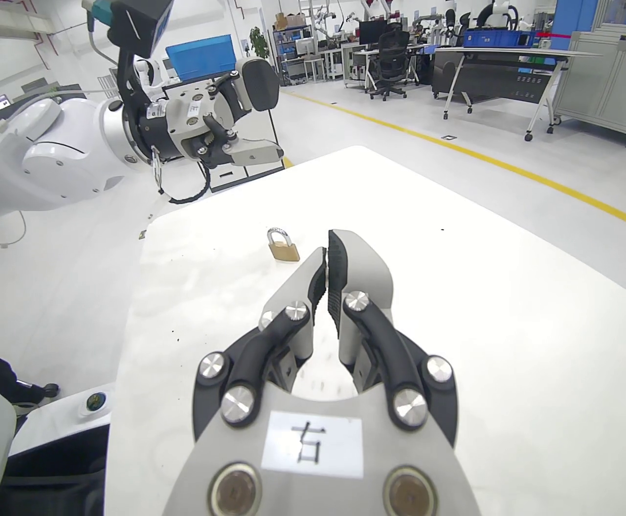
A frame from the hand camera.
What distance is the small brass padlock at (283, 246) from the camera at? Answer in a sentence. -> The depth of the small brass padlock at (283, 246) is 35.7 cm.
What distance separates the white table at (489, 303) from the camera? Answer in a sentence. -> The white table at (489, 303) lies at roughly 26.2 cm from the camera.
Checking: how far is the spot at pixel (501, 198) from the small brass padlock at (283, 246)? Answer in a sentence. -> As the crow flies, the spot at pixel (501, 198) to the small brass padlock at (283, 246) is 177.6 cm.
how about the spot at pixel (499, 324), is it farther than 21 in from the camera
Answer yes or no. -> no
